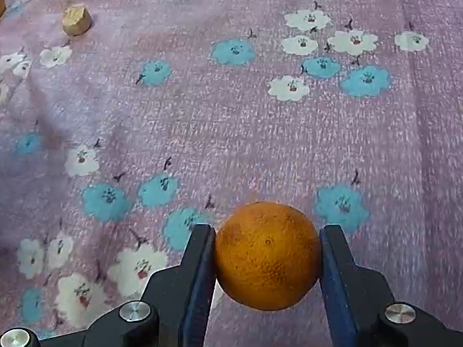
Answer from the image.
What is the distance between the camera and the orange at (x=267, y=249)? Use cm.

10.4 cm

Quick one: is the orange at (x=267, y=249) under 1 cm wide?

no

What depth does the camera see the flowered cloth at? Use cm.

23.0 cm

